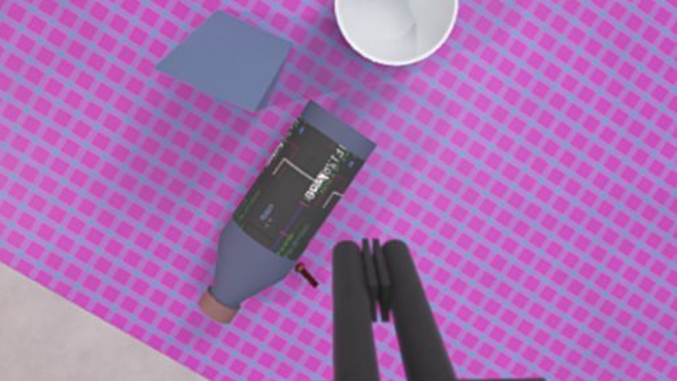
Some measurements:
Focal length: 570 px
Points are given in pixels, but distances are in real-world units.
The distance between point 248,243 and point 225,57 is 13.1 cm.
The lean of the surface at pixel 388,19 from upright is 90°.
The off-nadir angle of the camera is 10°.
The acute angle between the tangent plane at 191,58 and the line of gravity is 26°.
